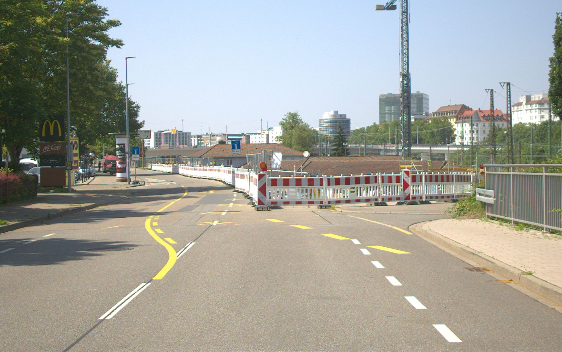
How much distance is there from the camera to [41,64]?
5108cm

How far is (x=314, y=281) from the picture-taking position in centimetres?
1303

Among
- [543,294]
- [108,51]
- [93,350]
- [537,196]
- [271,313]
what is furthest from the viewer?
[108,51]

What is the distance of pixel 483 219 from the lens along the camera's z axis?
964 inches

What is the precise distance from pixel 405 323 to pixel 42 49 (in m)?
48.7

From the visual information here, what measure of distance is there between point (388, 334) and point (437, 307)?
1.94 metres

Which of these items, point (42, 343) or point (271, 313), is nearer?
point (42, 343)

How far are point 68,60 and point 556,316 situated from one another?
50.0m

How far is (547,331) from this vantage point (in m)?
9.23

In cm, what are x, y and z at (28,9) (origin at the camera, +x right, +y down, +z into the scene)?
(-1198, -774, 4794)

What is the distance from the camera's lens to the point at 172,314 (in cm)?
1039

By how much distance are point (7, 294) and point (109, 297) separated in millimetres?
1374

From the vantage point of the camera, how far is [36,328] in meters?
9.42

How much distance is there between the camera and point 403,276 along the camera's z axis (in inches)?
528

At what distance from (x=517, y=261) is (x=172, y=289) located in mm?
5135

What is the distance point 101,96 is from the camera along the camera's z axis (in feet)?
198

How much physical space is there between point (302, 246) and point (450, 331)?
29.8 ft

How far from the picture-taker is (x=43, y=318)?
32.9 feet

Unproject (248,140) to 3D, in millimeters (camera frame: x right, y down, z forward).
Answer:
(-1983, -2122, 66011)

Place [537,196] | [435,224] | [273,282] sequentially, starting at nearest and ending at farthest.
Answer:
[273,282]
[537,196]
[435,224]

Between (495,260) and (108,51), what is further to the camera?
(108,51)

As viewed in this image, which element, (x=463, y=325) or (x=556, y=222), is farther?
(x=556, y=222)

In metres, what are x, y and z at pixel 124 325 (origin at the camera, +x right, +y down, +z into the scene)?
(-1.45, 1.42, 9.40)
